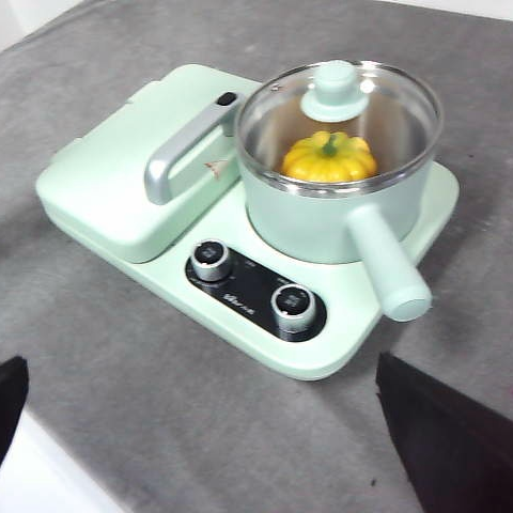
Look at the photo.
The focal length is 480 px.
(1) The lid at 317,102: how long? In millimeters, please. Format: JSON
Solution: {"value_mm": 152}
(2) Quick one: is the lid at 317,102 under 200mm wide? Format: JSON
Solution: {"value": true}
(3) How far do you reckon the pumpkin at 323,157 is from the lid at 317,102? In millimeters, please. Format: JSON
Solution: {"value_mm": 65}
